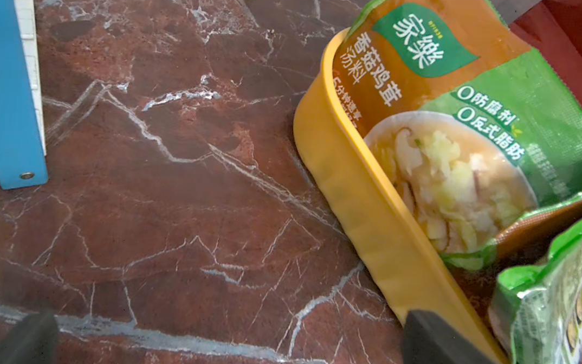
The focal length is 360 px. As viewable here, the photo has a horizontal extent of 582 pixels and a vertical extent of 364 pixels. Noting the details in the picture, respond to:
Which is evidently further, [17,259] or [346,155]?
[346,155]

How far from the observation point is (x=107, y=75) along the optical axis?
0.209 metres

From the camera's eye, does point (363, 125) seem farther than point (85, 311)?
Yes

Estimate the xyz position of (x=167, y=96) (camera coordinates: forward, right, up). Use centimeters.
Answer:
(22.5, -8.1, 5.2)

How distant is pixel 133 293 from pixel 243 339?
0.204ft

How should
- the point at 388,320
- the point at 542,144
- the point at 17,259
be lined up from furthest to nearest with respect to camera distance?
the point at 388,320 > the point at 542,144 > the point at 17,259

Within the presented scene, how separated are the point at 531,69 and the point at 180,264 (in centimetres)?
19.2

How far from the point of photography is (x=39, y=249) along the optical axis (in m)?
0.166

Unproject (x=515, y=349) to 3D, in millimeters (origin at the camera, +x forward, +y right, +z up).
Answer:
(162, 80, -56)

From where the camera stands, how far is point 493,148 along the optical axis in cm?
18.2

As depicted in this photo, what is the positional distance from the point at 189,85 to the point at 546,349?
0.213m

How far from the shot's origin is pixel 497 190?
181 mm

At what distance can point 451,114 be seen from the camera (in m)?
0.185

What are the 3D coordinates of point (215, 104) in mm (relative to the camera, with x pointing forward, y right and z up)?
(241, -52, 50)

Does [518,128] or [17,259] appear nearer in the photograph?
[17,259]

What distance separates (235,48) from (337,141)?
0.113 meters

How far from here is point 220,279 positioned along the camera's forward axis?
0.676 ft

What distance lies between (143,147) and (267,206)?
8.4 centimetres

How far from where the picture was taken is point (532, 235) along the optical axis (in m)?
0.174

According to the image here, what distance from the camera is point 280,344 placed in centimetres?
21.2

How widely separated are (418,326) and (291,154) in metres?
0.167

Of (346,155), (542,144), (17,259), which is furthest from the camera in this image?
(346,155)

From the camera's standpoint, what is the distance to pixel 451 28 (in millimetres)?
189
